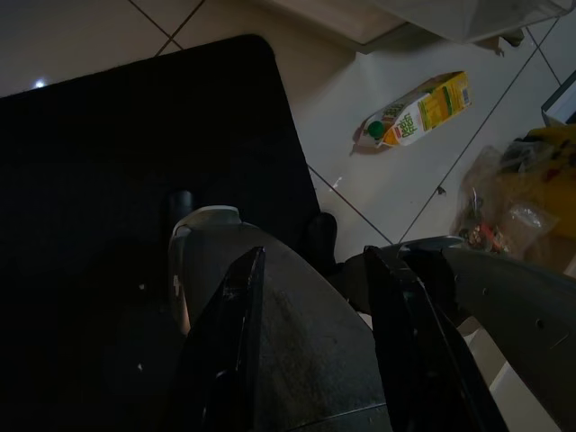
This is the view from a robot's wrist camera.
Depth-wise, of the carton at (x=418, y=109) and the surface at (x=176, y=38), the nearer is the surface at (x=176, y=38).
In this photo, of the surface at (x=74, y=219) and the surface at (x=532, y=252), the one closer to the camera is the surface at (x=74, y=219).
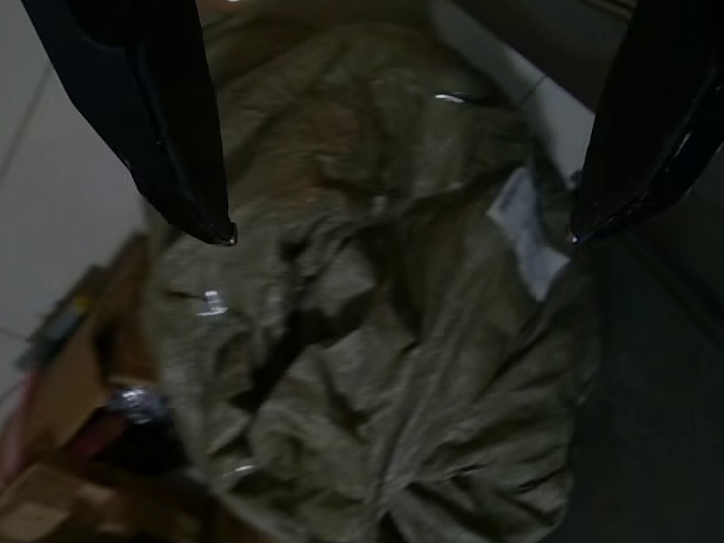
Depth-wise, of the surface at (x=230, y=263) and the surface at (x=621, y=175), the nearer is the surface at (x=621, y=175).
